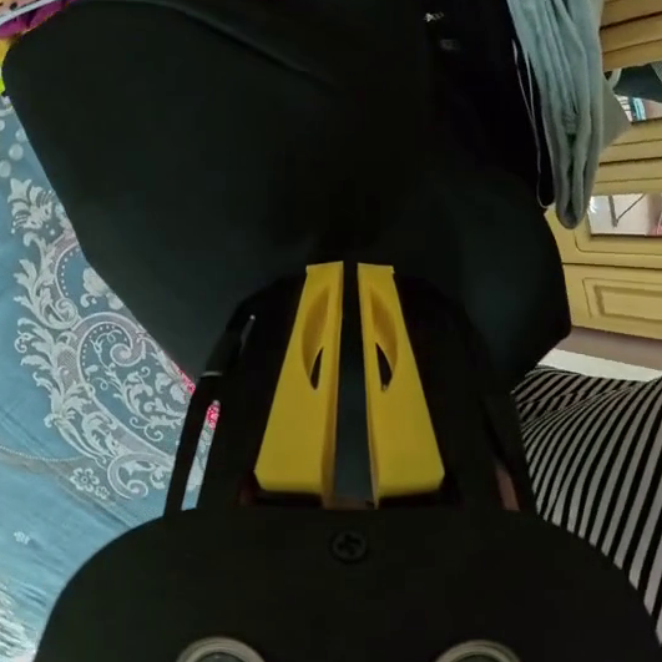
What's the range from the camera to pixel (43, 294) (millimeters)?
624 millimeters, roughly.
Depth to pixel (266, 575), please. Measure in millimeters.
Roughly 49 millimeters.
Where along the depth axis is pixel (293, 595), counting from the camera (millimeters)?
It's about 47 millimeters away.
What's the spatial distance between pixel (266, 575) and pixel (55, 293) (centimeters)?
~85.1 centimeters
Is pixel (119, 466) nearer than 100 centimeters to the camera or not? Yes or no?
Yes
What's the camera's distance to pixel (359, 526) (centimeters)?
It's 5.4 centimeters away.
